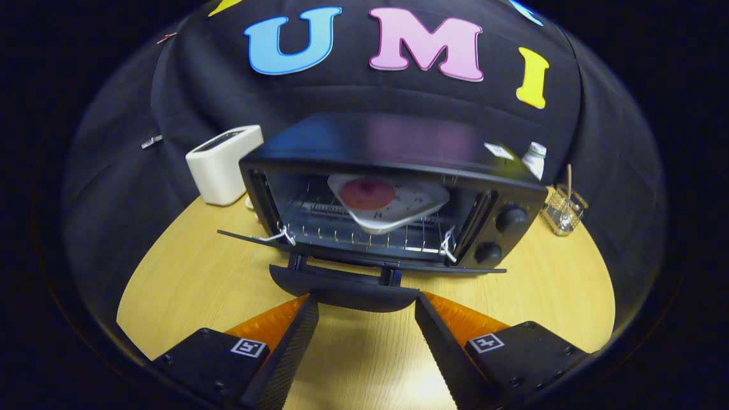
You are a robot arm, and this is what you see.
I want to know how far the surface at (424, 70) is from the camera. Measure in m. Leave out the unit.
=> 0.457
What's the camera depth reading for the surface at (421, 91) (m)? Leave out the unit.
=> 0.505
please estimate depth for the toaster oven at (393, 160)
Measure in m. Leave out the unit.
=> 0.162
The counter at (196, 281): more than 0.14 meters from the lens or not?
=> Yes.
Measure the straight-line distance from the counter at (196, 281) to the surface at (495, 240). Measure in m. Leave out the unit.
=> 0.425
